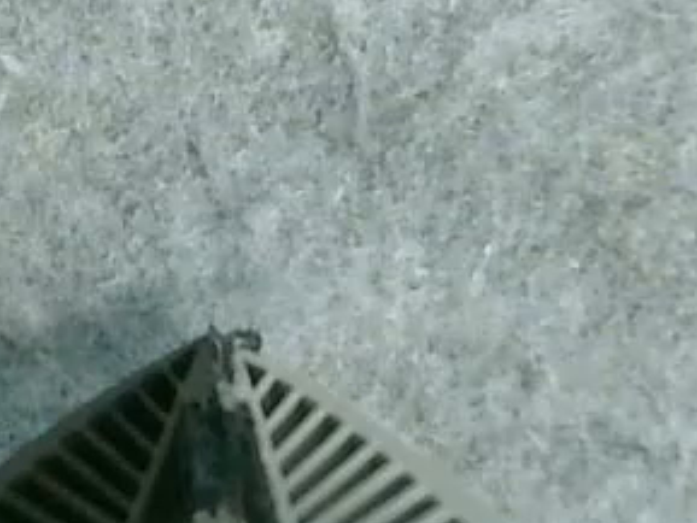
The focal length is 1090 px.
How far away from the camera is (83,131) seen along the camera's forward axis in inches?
5.67

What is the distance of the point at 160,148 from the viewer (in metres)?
0.14

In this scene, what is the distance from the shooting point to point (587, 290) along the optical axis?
0.14 m

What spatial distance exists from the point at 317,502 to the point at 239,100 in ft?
0.20

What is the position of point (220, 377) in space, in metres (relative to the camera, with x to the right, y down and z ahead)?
(-0.015, 0.014, 0.128)

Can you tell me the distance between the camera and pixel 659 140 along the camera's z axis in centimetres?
14.0

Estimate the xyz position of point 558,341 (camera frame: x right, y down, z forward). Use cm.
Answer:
(2.6, 1.0, 13.8)

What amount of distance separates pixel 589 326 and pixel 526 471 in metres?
0.02

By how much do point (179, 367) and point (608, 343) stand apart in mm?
53

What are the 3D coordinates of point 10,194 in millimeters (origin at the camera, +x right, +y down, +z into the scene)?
(-46, -9, 144)

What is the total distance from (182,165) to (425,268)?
35 millimetres

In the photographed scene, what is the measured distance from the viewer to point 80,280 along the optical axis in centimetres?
14.2

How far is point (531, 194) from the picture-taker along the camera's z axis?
0.459 feet

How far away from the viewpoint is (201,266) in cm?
14.2

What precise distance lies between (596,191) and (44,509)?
0.08 m

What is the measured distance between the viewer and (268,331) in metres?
0.14

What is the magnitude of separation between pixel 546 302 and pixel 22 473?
0.07 metres

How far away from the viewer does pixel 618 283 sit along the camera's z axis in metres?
0.14
